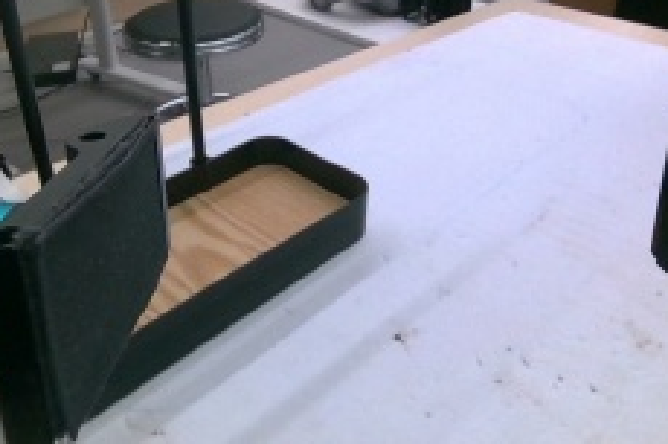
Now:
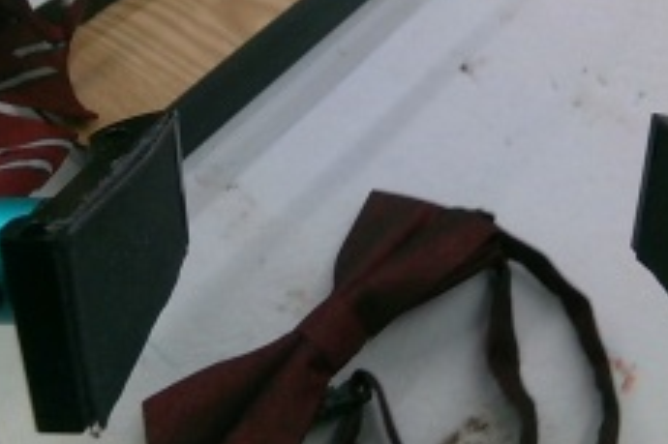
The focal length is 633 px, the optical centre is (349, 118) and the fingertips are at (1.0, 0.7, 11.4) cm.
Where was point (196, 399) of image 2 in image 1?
out of view
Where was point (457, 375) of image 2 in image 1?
out of view
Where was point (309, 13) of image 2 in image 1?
[265, 271]
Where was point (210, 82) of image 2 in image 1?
[160, 325]
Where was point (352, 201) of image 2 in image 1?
out of view
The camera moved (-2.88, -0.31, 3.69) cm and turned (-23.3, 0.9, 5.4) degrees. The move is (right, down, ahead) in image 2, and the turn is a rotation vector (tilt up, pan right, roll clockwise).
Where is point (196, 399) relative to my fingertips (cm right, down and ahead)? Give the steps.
Same point in image 1: out of view, so can't triangulate
Estimated depth ≈ 18.2 cm
Right of the camera = (x − centre x) × depth ÷ focal length = (196 − 349) × 18.2 ÷ 633 = -4.4 cm
Down from the camera = (y − centre y) × depth ÷ focal length = (399 − 118) × 18.2 ÷ 633 = 8.1 cm
Offset = (right, down, depth) − fingertips = (-4.4, 8.1, 18.2) − (1.0, 0.7, 11.4) = (-5.4, 7.4, 6.8) cm
Between the fingers? no
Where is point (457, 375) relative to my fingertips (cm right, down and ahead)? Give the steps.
Same point in image 1: out of view, so can't triangulate
Estimated depth ≈ 19.9 cm
Right of the camera = (x − centre x) × depth ÷ focal length = (457 − 349) × 19.9 ÷ 633 = 3.4 cm
Down from the camera = (y − centre y) × depth ÷ focal length = (375 − 118) × 19.9 ÷ 633 = 8.1 cm
Offset = (right, down, depth) − fingertips = (3.4, 8.1, 19.9) − (1.0, 0.7, 11.4) = (2.4, 7.4, 8.5) cm
Between the fingers? no
